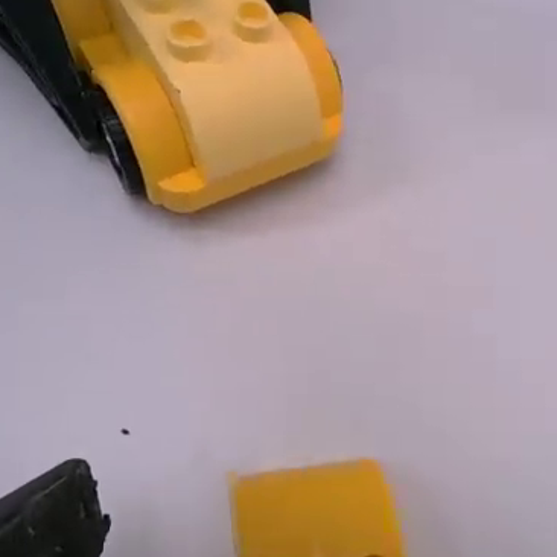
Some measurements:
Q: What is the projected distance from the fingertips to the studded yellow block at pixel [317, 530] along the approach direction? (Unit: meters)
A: 0.009
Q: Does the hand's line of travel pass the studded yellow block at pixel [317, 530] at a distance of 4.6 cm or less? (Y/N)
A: Y
